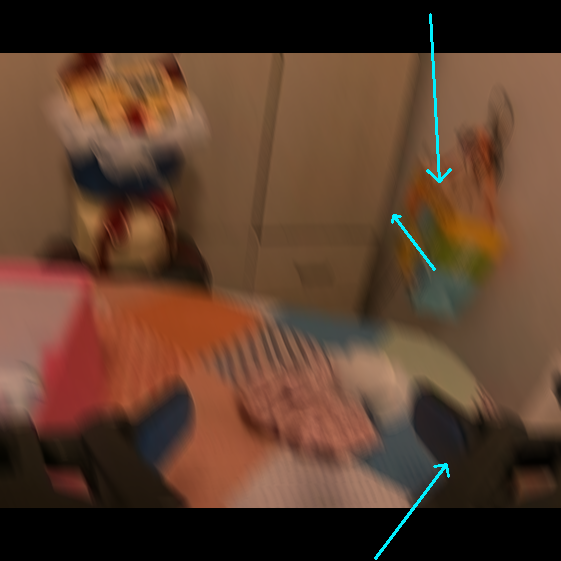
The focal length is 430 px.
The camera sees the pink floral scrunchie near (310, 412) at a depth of 284 millimeters.
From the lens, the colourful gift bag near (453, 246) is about 683 millimeters away.
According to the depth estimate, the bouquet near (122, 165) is 593 millimeters from the camera.
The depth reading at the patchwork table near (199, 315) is 460 millimeters.
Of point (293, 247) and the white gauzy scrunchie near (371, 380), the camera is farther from point (293, 247).
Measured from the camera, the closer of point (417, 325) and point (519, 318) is point (519, 318).
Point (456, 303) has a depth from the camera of 741 millimeters.
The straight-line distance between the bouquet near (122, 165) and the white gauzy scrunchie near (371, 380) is 471 millimeters.
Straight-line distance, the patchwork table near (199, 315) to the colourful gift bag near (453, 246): 447 millimeters.
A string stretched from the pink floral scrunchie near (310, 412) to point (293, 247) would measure 825 millimeters.
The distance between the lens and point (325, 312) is 1234 millimeters.
